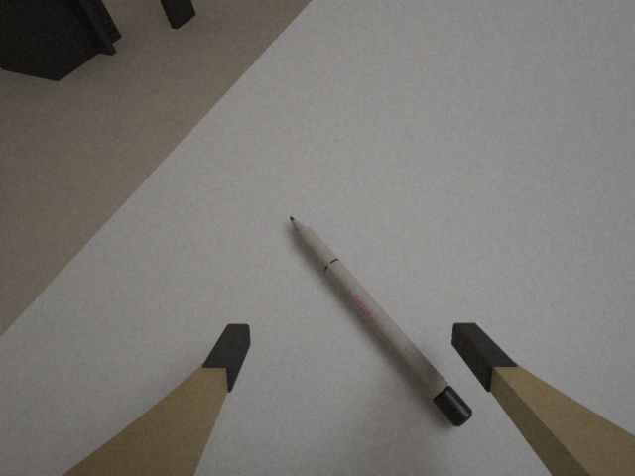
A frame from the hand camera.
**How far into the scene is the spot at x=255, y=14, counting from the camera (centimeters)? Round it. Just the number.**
192

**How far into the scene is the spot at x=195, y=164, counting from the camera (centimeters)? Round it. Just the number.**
21

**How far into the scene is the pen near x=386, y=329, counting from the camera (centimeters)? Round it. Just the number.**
13

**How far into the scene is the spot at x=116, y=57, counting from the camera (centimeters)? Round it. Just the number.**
174

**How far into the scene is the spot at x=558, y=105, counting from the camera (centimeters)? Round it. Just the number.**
21

